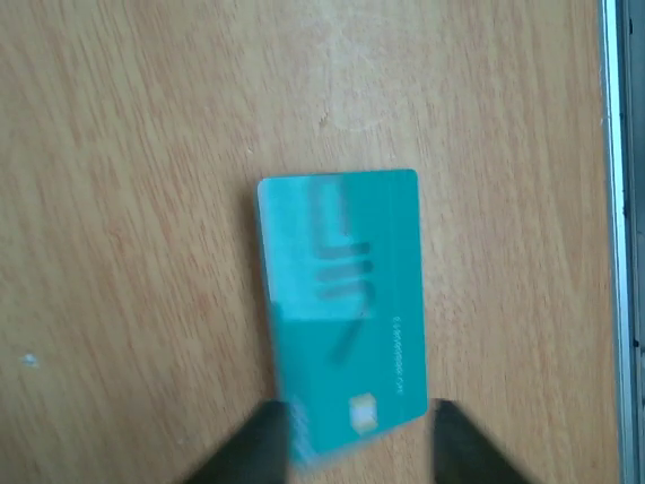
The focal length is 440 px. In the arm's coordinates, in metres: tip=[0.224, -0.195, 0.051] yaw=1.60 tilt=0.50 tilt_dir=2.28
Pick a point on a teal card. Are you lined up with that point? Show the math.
Teal card: at (340, 232)
Spot straight below the gripper: (313, 367)
Offset right in the image ~ 0.009 m
Offset up in the image ~ 0.039 m
Image right, in the arm's axes = (cos(yaw), sin(yaw)) = (cos(1.60), sin(1.60)) = (-0.029, 1.000)
Image up, in the arm's axes = (-sin(yaw), cos(yaw)) = (-1.000, -0.029)
Move = offset right * image right + offset up * image up = 0.009 * (-0.029, 1.000) + 0.039 * (-1.000, -0.029) = (-0.039, 0.008) m
Target = tip + move = (0.224, -0.195) + (-0.039, 0.008) = (0.185, -0.187) m
Distance to move = sqrt((-0.039)**2 + 0.008**2) = 0.040 m
Lined up (within 0.02 m)? 0.040 >= 0.02, so no
